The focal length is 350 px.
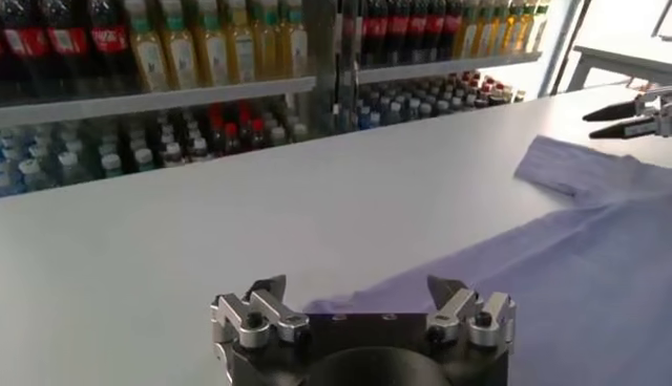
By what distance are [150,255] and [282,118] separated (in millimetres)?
864

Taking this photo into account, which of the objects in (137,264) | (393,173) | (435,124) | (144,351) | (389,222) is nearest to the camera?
(144,351)

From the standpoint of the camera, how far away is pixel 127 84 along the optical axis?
78.9 centimetres

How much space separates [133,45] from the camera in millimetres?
759

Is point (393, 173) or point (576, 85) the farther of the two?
point (576, 85)

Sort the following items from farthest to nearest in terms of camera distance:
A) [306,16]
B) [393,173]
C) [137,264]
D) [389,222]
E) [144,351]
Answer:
1. [306,16]
2. [393,173]
3. [389,222]
4. [137,264]
5. [144,351]

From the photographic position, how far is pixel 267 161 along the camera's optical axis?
0.429 meters

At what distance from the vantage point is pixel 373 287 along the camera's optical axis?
0.275m

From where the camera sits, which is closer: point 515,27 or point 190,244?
point 190,244

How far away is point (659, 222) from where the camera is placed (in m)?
0.360

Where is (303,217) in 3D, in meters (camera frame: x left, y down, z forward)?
(0.032, 0.019, 0.343)

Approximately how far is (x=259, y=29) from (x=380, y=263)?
2.558ft

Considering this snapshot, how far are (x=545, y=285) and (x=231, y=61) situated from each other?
0.838 meters

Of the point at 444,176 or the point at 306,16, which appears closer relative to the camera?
the point at 444,176

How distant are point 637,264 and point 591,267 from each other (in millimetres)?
46

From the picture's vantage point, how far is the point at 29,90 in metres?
0.715

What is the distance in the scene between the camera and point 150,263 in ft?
0.926

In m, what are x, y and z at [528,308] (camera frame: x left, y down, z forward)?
(-0.149, 0.085, 0.265)

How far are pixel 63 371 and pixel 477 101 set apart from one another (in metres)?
1.393

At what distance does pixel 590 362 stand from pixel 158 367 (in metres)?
0.283

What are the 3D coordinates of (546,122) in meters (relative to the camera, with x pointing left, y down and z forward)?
(-0.356, -0.129, 0.582)

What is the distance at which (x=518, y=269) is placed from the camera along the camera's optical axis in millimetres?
299

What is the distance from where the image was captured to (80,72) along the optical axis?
2.415 ft
